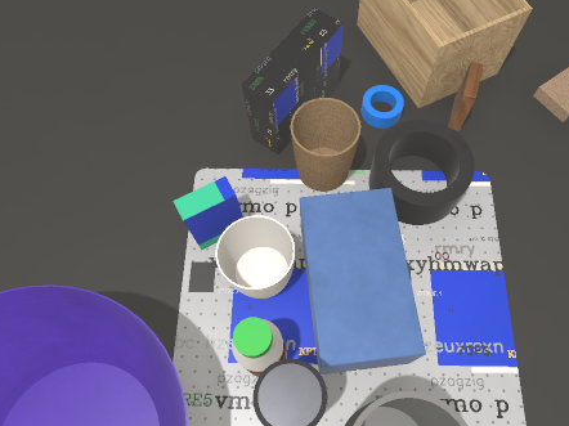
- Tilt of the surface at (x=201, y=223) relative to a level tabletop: 90°
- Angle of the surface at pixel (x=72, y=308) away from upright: 25°
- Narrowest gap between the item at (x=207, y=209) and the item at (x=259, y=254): 1.8 cm
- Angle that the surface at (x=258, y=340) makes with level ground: 0°
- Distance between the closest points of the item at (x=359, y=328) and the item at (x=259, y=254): 1.0 cm
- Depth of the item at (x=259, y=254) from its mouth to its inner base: 6.1 cm
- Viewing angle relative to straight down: 26°
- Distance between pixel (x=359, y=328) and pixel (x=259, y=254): 15.3 cm
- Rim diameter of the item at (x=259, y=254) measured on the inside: 7.2 cm
